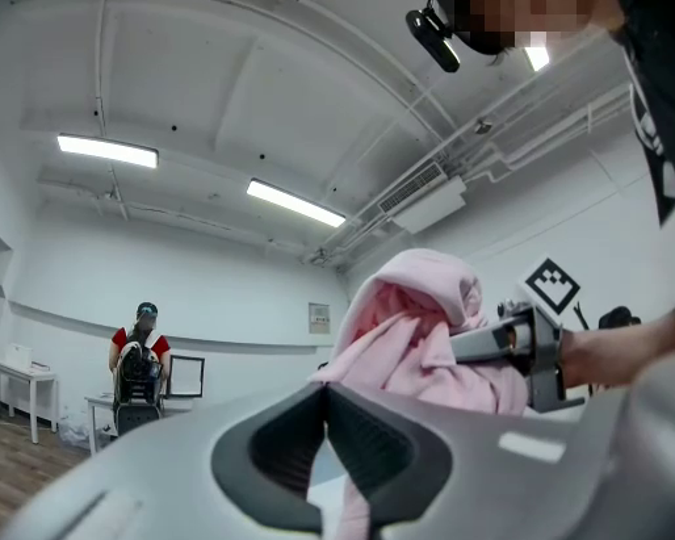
Of the two, the spot at (x=225, y=220) and the spot at (x=355, y=130), which one is farther back?

the spot at (x=225, y=220)

At what distance from the camera does the spot at (x=385, y=175) appear?

8.4 feet

Depth to the spot at (x=212, y=185), please.

7.2 feet

What distance is there between the spot at (x=355, y=130) and the spot at (x=385, y=175)?

2.6 feet

What distance separates the spot at (x=202, y=264) from the camera?

8.2 feet

